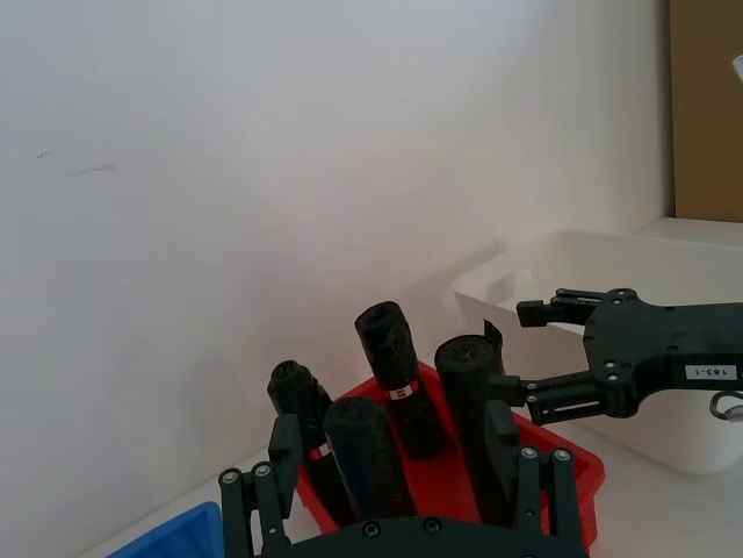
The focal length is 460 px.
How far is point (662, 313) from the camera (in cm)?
25.8
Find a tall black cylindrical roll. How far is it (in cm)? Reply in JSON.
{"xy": [383, 328], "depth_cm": 38.8}
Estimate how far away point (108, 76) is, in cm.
40.0
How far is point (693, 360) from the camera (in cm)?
22.6
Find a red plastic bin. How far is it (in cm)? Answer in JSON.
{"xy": [453, 502], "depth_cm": 39.6}
